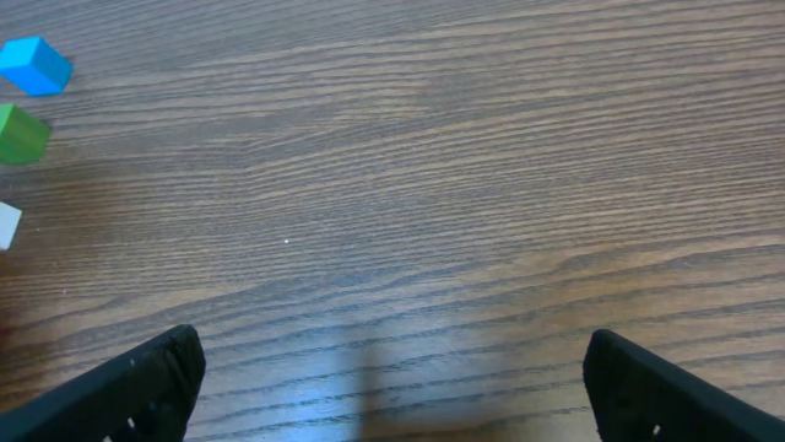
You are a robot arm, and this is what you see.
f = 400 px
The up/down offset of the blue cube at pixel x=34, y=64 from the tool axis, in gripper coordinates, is 0.041 m up.
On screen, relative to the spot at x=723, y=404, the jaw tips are higher.
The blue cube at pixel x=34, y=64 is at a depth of 0.274 m.
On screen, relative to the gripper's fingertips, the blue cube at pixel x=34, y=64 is higher.
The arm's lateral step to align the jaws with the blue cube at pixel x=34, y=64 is 0.248 m to the left.
